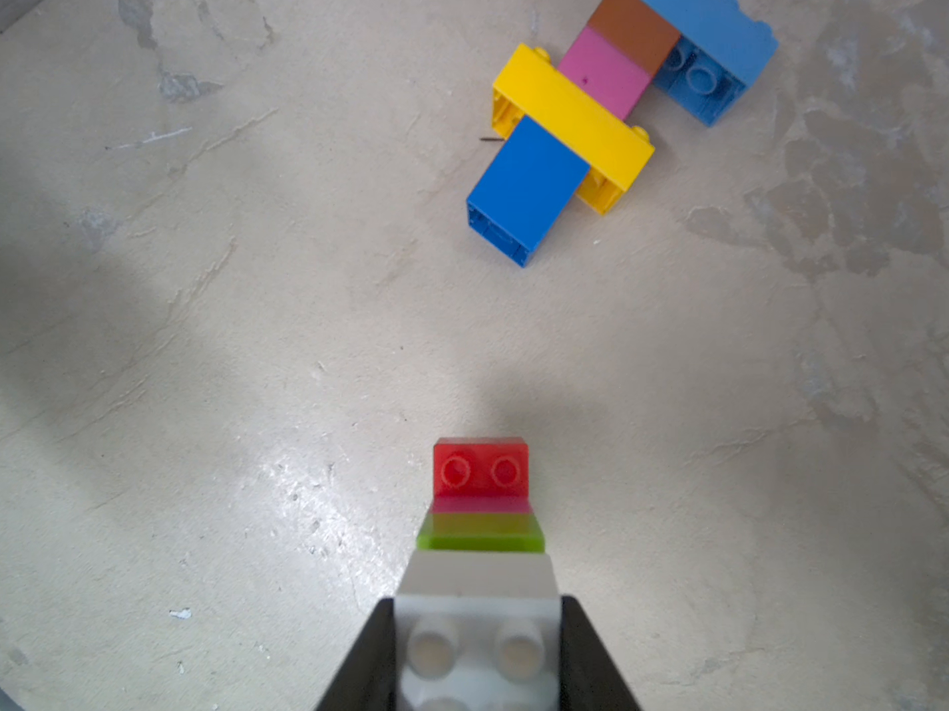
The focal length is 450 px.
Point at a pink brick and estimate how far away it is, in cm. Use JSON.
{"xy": [595, 66], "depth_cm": 17.0}
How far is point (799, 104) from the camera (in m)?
0.203
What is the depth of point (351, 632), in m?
0.207
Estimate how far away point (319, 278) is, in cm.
20.4
